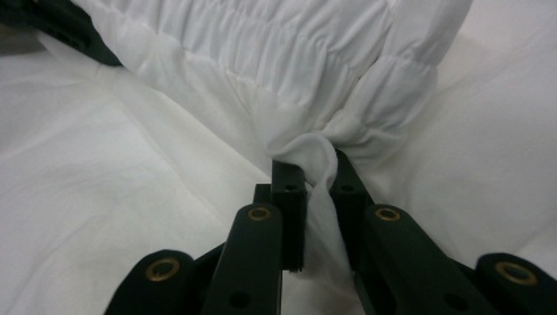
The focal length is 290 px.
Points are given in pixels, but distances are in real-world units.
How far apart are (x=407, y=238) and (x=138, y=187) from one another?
12.6cm

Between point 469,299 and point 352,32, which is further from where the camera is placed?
point 352,32

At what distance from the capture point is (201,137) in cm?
13.9

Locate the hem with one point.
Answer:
(315, 154)

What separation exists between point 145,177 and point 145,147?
21 mm

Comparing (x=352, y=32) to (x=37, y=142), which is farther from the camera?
(x=37, y=142)

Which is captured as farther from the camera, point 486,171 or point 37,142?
point 37,142

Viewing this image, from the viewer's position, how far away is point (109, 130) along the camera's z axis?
164mm

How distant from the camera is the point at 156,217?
131 mm

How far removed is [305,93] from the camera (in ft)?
0.311

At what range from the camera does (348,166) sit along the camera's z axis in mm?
90

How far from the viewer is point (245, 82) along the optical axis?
10.6 cm

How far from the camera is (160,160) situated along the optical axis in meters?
0.152

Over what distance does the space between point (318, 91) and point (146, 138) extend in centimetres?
10.9

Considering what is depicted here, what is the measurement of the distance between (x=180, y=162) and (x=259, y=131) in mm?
56

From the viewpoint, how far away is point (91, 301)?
0.126 m

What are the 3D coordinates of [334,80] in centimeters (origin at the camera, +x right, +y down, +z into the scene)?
(1.9, -2.5, 9.4)

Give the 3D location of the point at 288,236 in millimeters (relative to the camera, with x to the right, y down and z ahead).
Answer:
(3, 22, 78)
